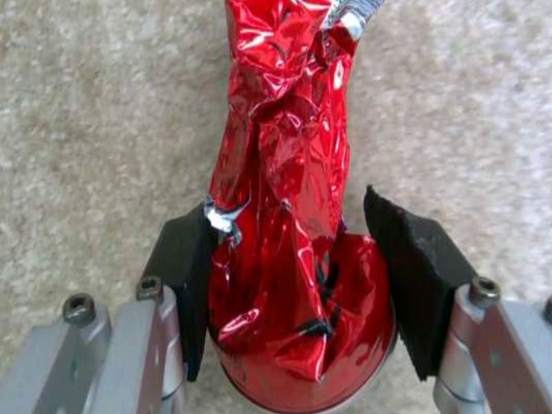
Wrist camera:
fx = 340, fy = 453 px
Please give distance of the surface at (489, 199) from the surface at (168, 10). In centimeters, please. 14.3
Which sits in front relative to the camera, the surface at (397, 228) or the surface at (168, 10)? surface at (397, 228)
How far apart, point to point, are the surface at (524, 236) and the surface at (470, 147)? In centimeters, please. 3.3
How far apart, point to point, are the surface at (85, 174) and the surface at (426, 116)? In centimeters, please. 13.6
